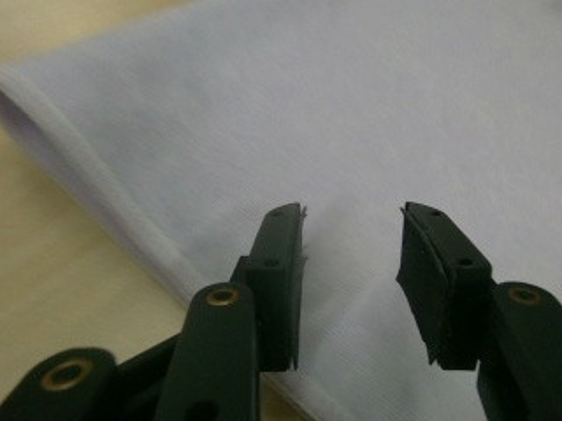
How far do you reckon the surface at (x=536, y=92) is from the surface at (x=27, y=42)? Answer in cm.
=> roughly 26.0 cm
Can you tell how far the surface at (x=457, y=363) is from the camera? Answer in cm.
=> roughly 7.1 cm
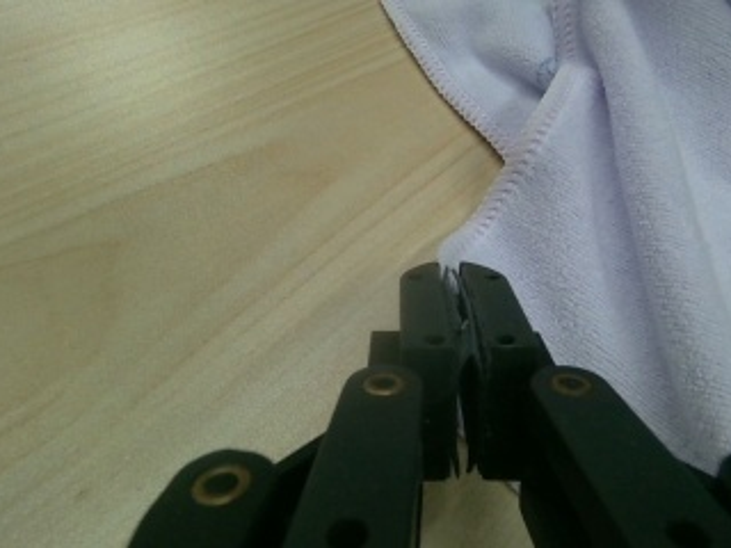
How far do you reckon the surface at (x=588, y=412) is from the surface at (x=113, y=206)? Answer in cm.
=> roughly 11.5 cm
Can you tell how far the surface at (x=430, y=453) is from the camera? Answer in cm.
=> roughly 7.6 cm
